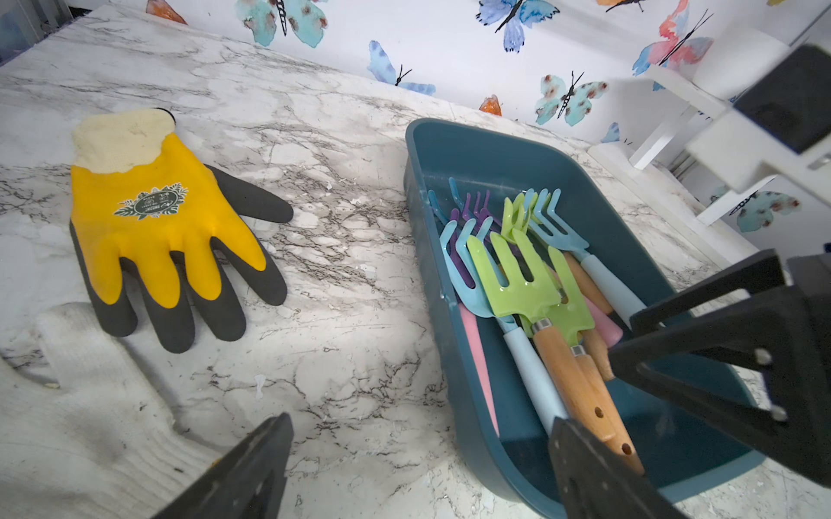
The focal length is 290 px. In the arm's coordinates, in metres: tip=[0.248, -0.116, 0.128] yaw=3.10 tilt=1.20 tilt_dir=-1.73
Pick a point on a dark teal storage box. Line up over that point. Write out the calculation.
Dark teal storage box: at (508, 152)
Going straight down, the gripper lands at: (362, 477)
Offset right in the picture ~ 0.140 m
Offset up in the picture ~ 0.331 m
Picture right, in the arm's axes = (cos(yaw), sin(yaw)) = (cos(3.10), sin(3.10)) = (-0.999, 0.042)
Picture up, in the arm's axes = (-sin(yaw), cos(yaw)) = (-0.042, -0.999)
Move = offset right * picture right + offset up * picture up = 0.140 * (-0.999, 0.042) + 0.331 * (-0.042, -0.999) = (-0.154, -0.325) m
Goal = tip + move = (0.248, -0.116) + (-0.154, -0.325) = (0.094, -0.441) m
Length of the move = sqrt((-0.154)**2 + (-0.325)**2) = 0.360 m
Lined up to begin with (within 0.02 m)? 0.360 >= 0.02, so no
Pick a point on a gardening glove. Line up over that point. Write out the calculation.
Gardening glove: at (152, 252)
Going straight down, the gripper lands at: (362, 477)
Offset right in the picture ~ -0.163 m
Offset up in the picture ~ 0.112 m
Picture right, in the arm's axes = (cos(yaw), sin(yaw)) = (cos(3.10), sin(3.10)) = (-0.999, 0.042)
Picture up, in the arm's axes = (-sin(yaw), cos(yaw)) = (-0.042, -0.999)
Move = offset right * picture right + offset up * picture up = -0.163 * (-0.999, 0.042) + 0.112 * (-0.042, -0.999) = (0.158, -0.119) m
Goal = tip + move = (0.248, -0.116) + (0.158, -0.119) = (0.406, -0.235) m
Length of the move = sqrt(0.158**2 + (-0.119)**2) = 0.198 m
Lined up to begin with (within 0.02 m)? 0.198 >= 0.02, so no
